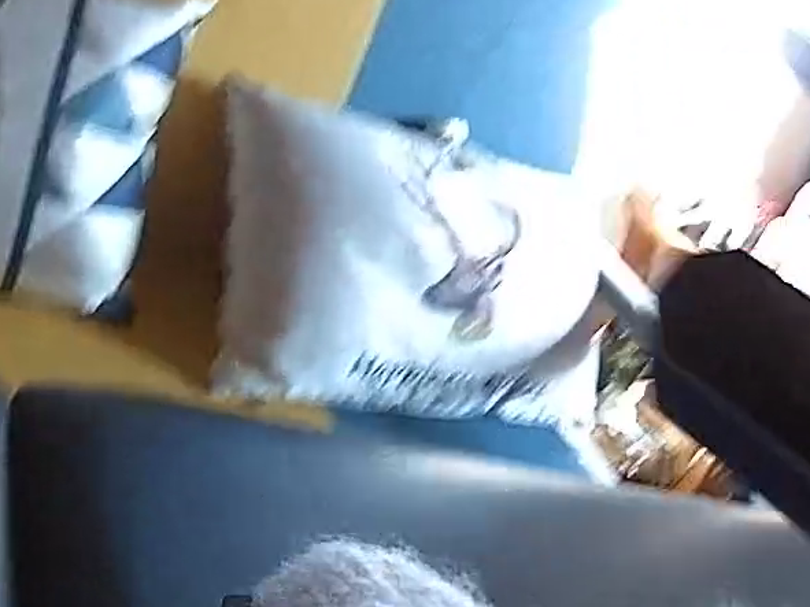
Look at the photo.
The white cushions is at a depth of 79.5 cm.
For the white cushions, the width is 29.5 cm.
